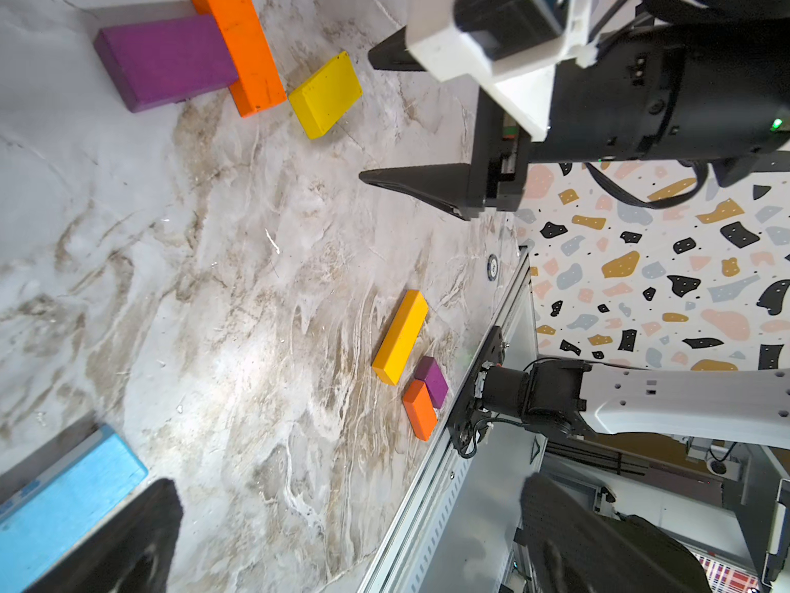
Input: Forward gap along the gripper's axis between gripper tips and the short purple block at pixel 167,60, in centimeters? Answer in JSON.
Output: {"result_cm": 13.0}
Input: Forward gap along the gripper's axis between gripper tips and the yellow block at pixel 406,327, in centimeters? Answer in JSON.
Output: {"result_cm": 22.4}
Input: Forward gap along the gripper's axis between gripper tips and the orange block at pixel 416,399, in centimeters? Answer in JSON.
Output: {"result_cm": 21.4}
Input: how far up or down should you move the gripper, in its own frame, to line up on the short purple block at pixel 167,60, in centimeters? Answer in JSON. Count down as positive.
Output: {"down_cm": -10.8}
